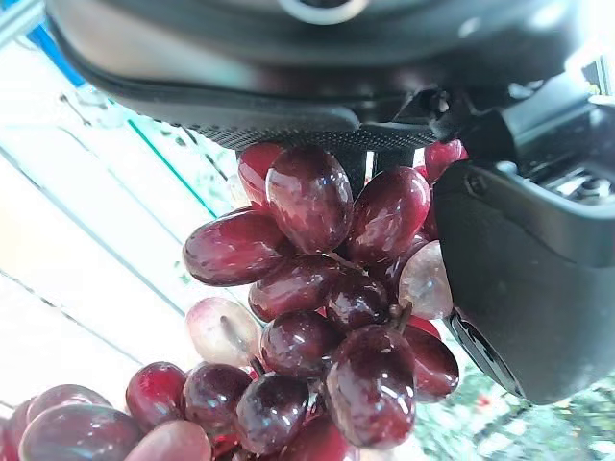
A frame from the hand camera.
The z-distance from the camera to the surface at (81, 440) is 8.5 centimeters.
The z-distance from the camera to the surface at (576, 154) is 5.4 centimeters.
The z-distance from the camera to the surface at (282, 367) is 8.8 centimeters.
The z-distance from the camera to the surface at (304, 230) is 8.2 centimeters.
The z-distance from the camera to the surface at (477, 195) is 6.1 centimeters.
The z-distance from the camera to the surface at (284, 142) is 8.5 centimeters.
